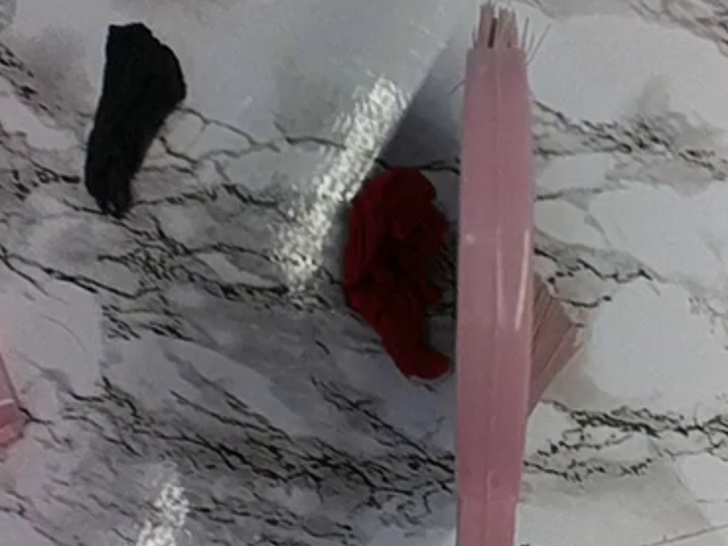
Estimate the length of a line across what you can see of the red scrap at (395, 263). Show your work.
Real size ≈ 5.5 cm
Opposite edges: (394, 170), (397, 365)
Size in pixels = sqrt((397 - 394)^2 + (365 - 170)^2) = 195 px
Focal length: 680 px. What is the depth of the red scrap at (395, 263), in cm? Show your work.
Depth = focal length * real size / size in pixels = 680 * 5.5 / 195 = 19.2 cm
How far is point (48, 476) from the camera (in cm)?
16.4
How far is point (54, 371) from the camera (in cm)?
16.7
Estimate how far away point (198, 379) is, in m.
0.18
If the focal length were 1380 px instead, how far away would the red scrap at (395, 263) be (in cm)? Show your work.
Depth = focal length * real size / size in pixels = 1380 * 5.5 / 195 = 38.9 cm
